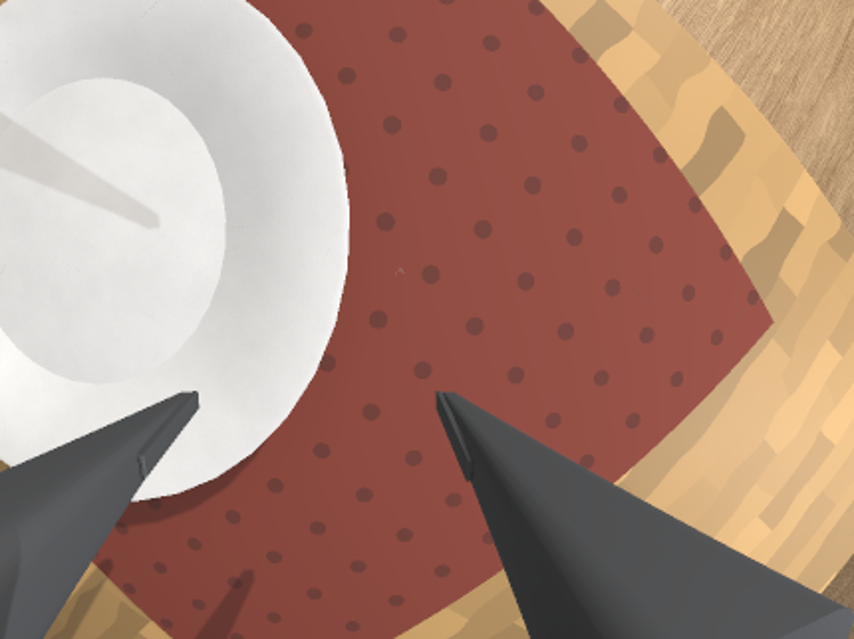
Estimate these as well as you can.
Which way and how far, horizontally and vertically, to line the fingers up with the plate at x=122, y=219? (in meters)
Left: 0.087 metres, up: 0.046 metres.
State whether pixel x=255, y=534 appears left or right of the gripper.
Left.
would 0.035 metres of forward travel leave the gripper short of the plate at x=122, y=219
Yep.
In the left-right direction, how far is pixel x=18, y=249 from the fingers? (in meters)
Left: 0.143 metres.
